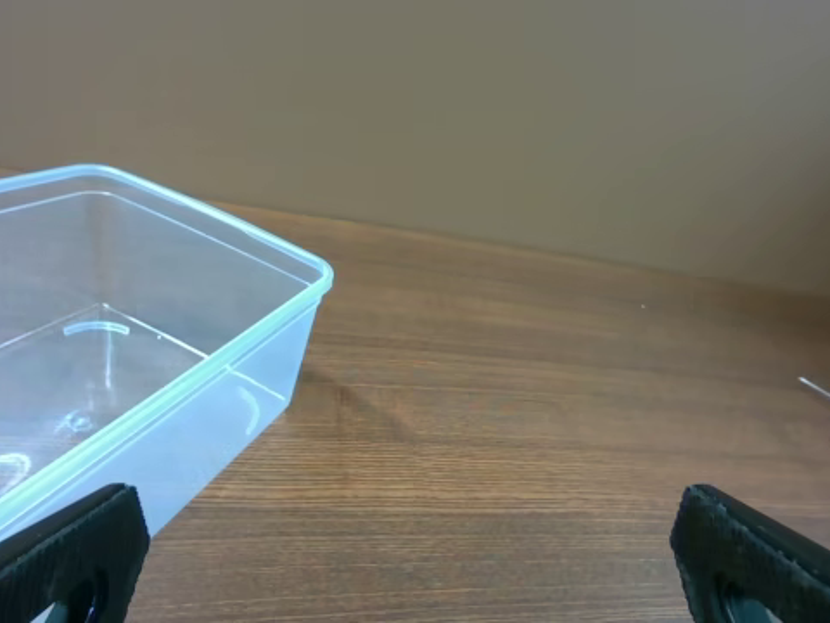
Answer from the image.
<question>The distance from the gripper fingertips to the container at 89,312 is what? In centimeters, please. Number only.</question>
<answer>36.6</answer>
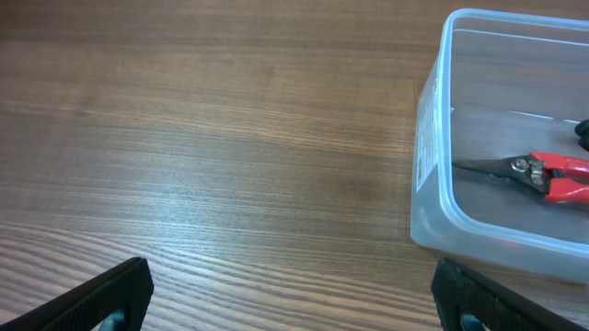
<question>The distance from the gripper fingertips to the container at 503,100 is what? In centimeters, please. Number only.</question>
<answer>31.9</answer>
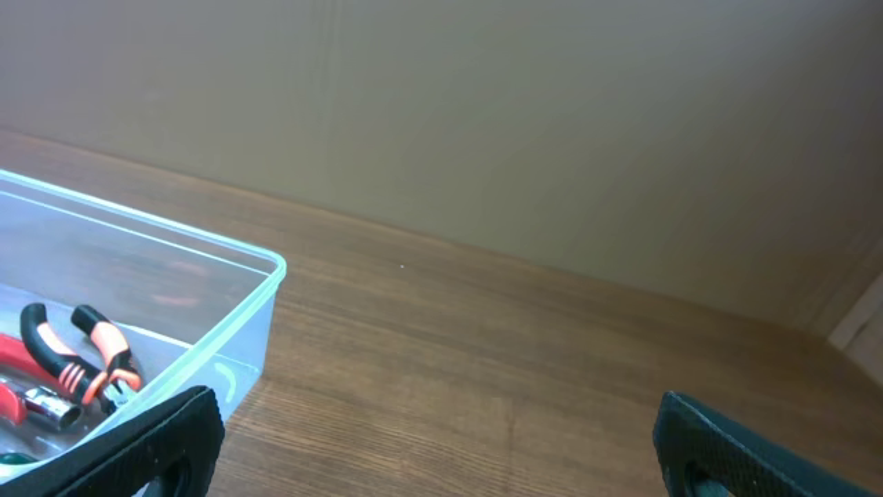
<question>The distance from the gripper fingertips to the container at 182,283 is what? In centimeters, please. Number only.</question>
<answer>30.1</answer>
